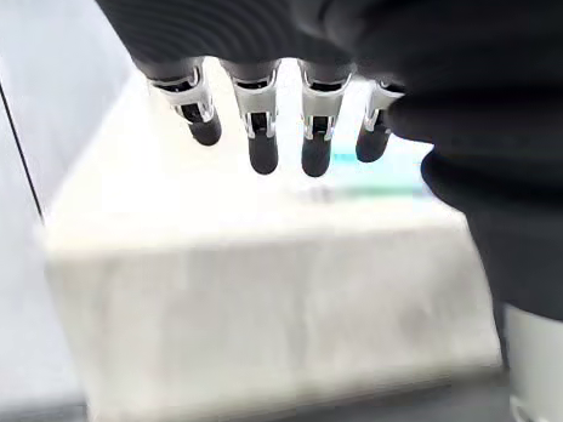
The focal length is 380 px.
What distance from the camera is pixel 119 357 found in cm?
15.6

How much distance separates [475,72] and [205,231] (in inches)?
4.41

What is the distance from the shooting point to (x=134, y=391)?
163mm

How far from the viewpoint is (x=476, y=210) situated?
0.217 feet

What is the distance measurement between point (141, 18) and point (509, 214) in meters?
0.08

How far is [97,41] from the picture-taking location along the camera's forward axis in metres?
0.57

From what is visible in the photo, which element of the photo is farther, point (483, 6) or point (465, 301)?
point (465, 301)

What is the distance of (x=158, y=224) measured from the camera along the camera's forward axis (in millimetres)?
145

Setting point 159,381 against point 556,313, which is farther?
point 159,381

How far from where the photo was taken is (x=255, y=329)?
0.538 ft

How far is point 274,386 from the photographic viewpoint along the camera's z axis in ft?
0.58

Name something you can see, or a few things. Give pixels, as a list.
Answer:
- tube [375, 183]

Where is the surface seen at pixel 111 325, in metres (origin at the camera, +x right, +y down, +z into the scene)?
(-0.066, 0.045, 0.151)

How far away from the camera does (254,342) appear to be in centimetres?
16.6

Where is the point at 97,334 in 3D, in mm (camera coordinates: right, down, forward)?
(-71, 48, 151)

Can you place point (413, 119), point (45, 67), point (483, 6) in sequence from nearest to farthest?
1. point (483, 6)
2. point (413, 119)
3. point (45, 67)

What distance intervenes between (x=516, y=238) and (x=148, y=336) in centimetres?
14.0

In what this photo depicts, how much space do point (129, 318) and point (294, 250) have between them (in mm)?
70
